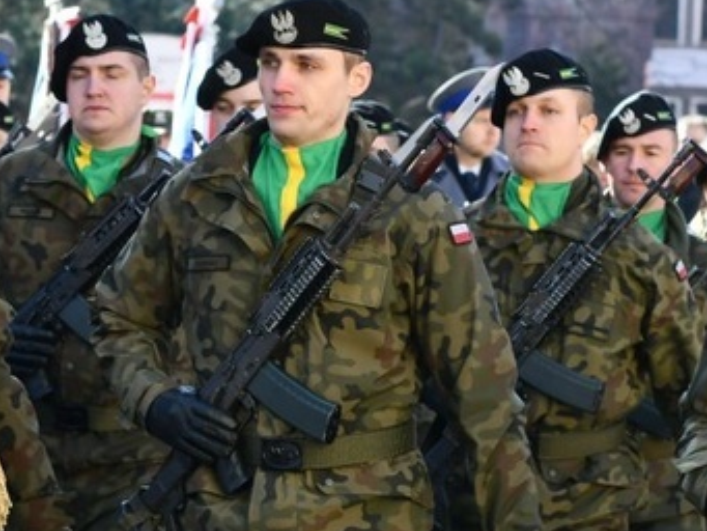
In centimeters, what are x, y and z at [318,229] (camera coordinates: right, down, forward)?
(-8, -8, 1023)

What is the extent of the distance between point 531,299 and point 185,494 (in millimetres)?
2854

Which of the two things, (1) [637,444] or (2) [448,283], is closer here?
(2) [448,283]

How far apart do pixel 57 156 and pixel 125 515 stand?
10.9 ft

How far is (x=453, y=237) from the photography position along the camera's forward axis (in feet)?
33.8

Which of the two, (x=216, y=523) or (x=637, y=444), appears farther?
(x=637, y=444)

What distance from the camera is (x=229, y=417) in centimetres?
1006

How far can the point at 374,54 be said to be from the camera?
68.3 m

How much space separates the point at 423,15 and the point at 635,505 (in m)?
56.3

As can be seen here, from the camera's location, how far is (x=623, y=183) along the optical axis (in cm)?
1543

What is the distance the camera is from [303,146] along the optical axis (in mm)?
10526

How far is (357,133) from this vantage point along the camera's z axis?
1064cm

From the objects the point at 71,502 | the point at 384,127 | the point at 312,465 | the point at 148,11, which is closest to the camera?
the point at 312,465

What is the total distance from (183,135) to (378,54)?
49106 mm

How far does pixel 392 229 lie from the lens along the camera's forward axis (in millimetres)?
10266

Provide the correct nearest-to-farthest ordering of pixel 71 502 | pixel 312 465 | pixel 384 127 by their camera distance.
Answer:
pixel 312 465
pixel 71 502
pixel 384 127

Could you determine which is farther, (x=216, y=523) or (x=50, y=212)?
(x=50, y=212)

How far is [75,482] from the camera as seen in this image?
13046 mm

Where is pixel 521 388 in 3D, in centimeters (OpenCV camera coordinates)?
(48, 35, 1293)

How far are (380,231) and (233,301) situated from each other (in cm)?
39

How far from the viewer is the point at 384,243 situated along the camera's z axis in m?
10.2

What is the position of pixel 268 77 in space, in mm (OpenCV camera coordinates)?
(-198, -437, 10558)

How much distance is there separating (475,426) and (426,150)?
63cm
